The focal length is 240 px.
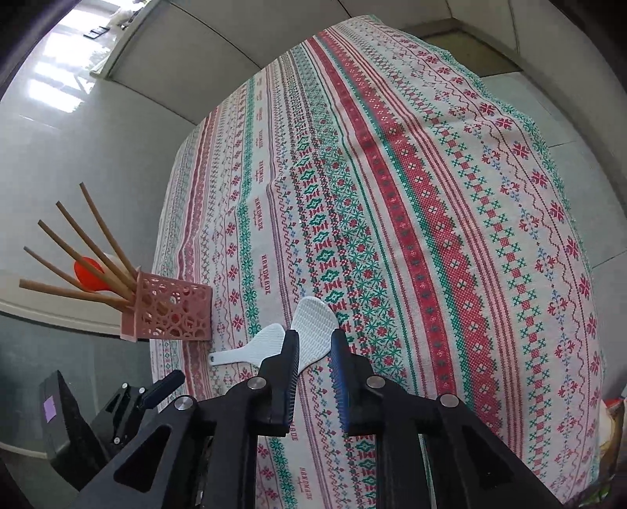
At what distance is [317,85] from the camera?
0.271 metres

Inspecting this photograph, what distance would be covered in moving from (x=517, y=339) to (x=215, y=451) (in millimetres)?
174

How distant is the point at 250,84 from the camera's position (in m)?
0.393

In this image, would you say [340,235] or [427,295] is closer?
[427,295]

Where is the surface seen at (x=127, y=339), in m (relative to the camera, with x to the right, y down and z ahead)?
(-0.207, 0.070, 0.200)

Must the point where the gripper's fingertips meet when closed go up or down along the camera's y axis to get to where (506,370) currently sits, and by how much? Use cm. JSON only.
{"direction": "down", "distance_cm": 2.7}

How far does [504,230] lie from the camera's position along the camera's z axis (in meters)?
0.130

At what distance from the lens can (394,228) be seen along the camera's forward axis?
17.6 centimetres

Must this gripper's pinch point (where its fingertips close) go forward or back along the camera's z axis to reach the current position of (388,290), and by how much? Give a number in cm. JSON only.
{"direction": "forward", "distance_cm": 4.3}

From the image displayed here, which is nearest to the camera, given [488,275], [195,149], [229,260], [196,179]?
[488,275]

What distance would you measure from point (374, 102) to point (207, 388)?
1.306 feet

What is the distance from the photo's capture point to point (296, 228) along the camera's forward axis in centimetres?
22.9

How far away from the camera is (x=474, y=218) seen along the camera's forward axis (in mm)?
144

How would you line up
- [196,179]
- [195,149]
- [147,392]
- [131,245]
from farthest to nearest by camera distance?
[131,245] > [195,149] > [196,179] > [147,392]

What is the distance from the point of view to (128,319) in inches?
9.09

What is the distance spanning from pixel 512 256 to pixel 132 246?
2.592 ft

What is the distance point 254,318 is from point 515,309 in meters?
0.230

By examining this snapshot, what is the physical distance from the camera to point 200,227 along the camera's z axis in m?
0.342

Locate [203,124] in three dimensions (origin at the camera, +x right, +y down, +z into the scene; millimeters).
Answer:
(-278, -378, 469)

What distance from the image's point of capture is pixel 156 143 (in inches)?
25.94

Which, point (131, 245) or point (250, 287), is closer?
point (250, 287)

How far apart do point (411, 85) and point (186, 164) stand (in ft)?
1.579

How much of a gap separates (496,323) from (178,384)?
273 mm

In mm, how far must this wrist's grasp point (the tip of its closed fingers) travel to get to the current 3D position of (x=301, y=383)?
89

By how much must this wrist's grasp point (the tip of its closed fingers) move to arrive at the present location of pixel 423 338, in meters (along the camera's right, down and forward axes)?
(0.074, 0.007, 0.023)

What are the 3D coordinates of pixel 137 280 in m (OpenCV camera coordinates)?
(-0.182, 0.005, 0.198)

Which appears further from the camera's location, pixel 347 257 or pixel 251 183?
pixel 251 183
